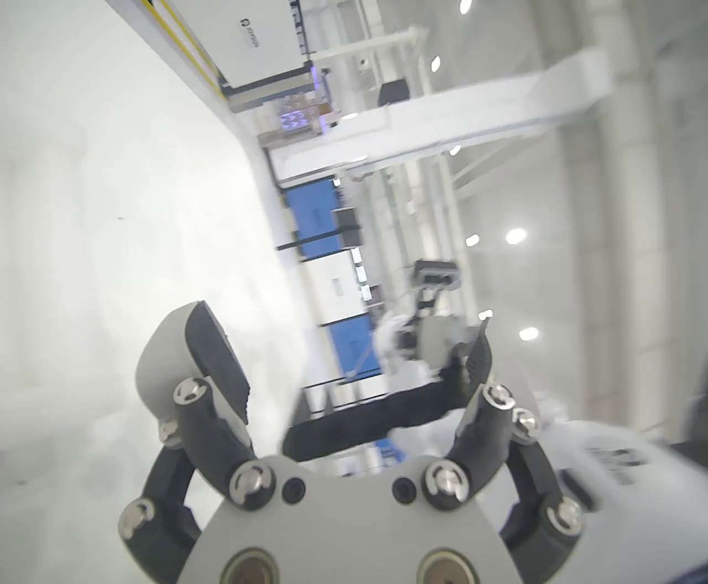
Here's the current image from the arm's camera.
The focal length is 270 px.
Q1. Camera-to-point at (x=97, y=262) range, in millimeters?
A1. 180 millimeters or so.

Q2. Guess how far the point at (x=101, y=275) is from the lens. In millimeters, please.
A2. I'd say 182 millimeters.

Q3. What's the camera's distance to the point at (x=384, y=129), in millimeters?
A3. 4205 millimeters or so.

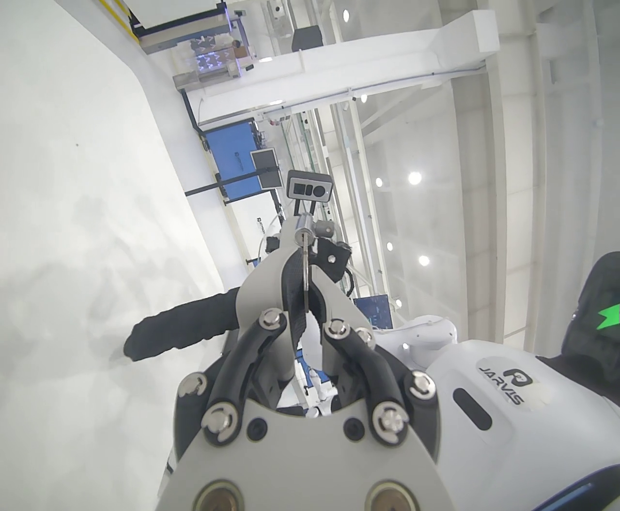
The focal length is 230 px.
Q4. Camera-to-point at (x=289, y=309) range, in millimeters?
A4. 107 millimeters or so.

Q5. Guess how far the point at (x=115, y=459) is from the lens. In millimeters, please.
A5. I'd say 188 millimeters.

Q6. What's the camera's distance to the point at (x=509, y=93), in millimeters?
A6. 3138 millimeters or so.

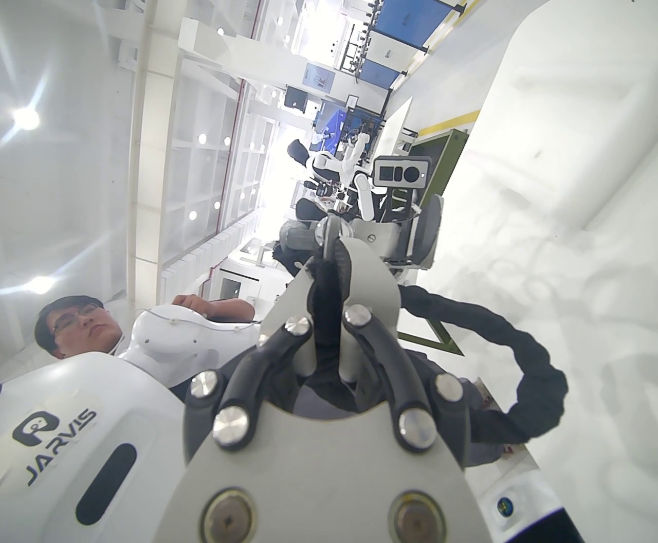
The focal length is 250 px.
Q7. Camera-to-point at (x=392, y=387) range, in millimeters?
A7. 71 millimeters or so.

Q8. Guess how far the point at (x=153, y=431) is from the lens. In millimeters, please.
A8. I'd say 257 millimeters.

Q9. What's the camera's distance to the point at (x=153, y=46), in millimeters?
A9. 3368 millimeters or so.

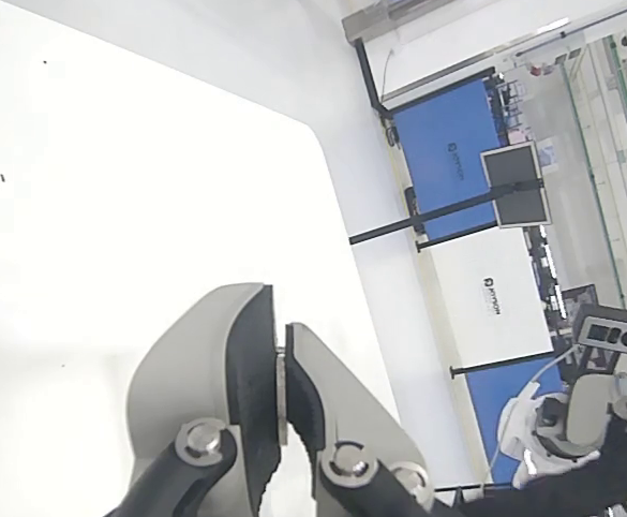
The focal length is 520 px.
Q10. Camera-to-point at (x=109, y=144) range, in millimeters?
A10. 385 millimeters or so.

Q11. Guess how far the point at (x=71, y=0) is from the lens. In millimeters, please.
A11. I'd say 1621 millimeters.

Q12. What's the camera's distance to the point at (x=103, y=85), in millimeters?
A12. 399 millimeters or so.

